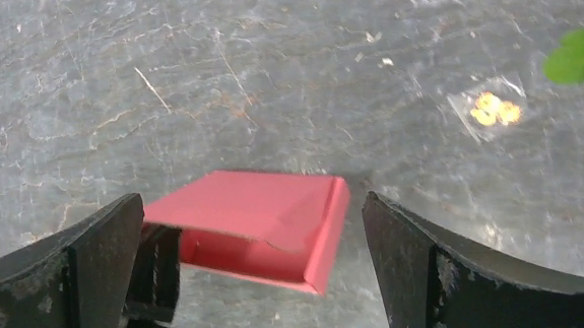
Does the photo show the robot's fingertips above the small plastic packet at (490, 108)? No
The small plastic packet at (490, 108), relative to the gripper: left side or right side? Right
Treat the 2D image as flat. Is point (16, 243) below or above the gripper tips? Below
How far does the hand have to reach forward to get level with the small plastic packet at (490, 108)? 12.2 centimeters
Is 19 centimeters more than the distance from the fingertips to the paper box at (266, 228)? Yes
